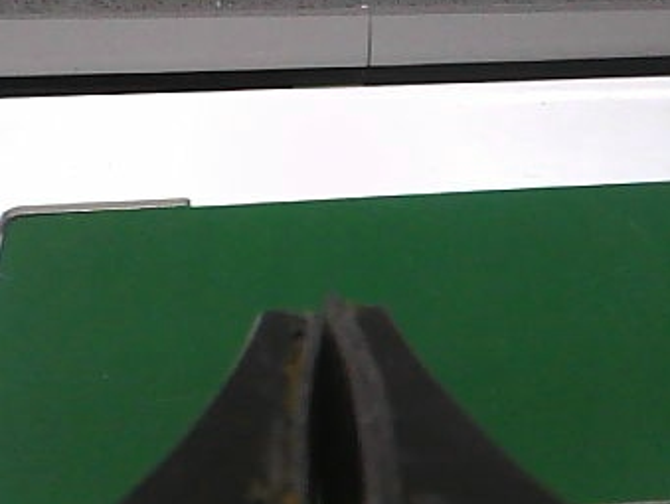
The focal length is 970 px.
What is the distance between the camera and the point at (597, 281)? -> It's roughly 38.1 cm from the lens.
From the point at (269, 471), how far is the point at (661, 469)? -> Somewhere around 27.1 cm.
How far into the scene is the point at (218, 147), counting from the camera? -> Estimated at 54.7 cm.
